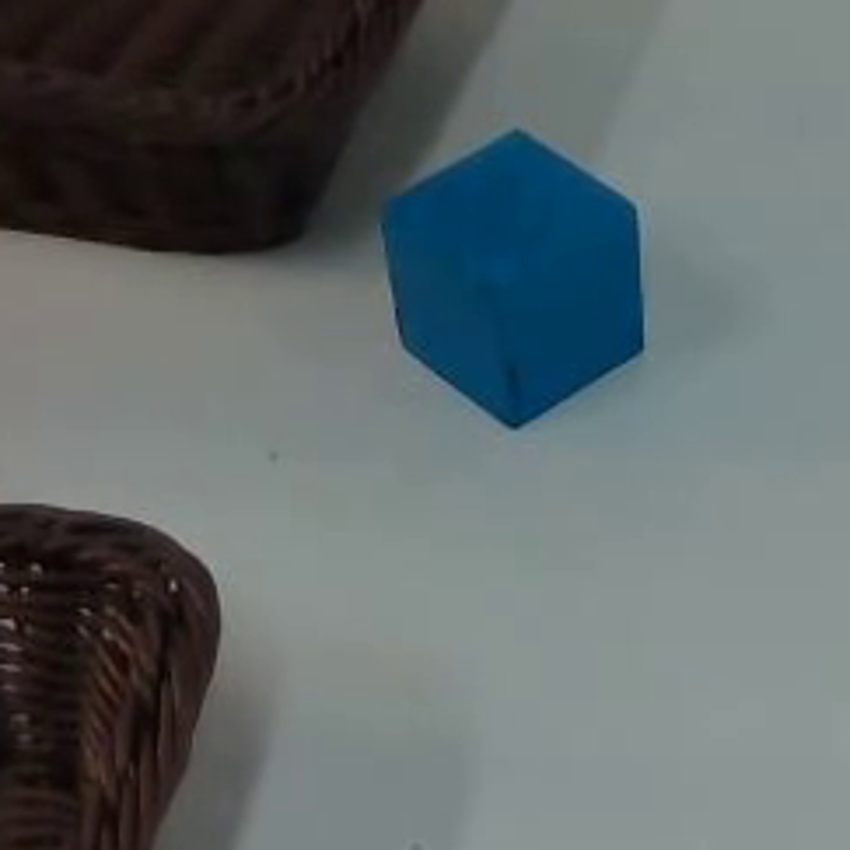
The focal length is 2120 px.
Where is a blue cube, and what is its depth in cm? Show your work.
Position in the image: (512, 250)
Edge pixels: (457, 166), (582, 385)
Apparent span = sqrt((582 - 457)^2 + (385 - 166)^2) = 252 px
Physical span: about 6.5 cm
Depth = focal length * physical span / apparent span = 2120 * 6.5 / 252 = 54.7 cm
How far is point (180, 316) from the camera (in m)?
0.60
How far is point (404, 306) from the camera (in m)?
0.58
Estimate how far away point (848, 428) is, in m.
0.57
